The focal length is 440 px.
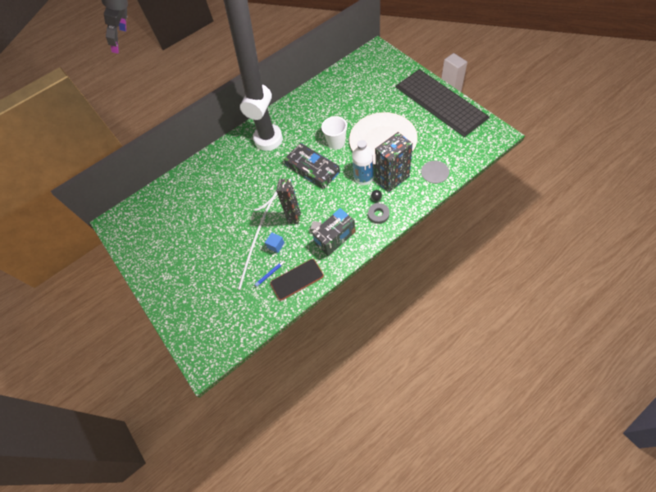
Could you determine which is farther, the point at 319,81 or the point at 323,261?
the point at 319,81

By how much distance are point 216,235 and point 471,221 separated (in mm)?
1499

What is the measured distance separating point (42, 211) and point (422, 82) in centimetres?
194.0

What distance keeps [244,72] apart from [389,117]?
568 millimetres

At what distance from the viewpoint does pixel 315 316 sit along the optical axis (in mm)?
2253

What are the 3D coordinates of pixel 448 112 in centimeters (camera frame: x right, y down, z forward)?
(44.2, -49.0, 160.3)

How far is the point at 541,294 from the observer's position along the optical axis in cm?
217.9

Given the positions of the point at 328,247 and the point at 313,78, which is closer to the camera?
the point at 328,247

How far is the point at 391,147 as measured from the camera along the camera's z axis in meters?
1.355

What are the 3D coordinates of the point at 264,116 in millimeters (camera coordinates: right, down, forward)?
(-221, -448, 1514)

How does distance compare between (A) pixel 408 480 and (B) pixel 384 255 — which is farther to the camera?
(B) pixel 384 255

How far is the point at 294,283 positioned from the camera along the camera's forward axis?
135.9 centimetres

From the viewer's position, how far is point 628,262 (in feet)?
7.244

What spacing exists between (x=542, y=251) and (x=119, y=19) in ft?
6.978

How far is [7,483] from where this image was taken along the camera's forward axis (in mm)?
1360

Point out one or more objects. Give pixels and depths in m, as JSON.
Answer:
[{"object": "box", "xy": [312, 166], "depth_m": 1.528}, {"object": "block", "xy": [275, 243], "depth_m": 1.395}]

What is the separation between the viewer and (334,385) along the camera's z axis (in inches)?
81.91

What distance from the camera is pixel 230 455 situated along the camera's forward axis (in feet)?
6.515
